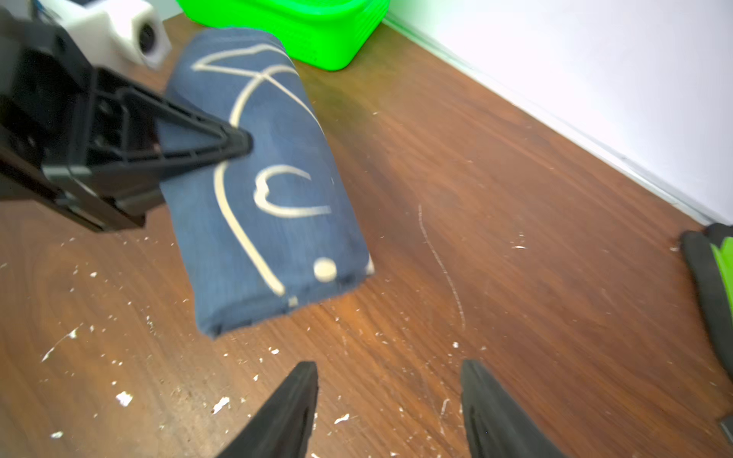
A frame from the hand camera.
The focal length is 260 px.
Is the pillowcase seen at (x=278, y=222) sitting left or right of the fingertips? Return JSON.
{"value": "left"}
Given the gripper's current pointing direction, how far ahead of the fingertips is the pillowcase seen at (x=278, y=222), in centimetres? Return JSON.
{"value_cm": 8.0}
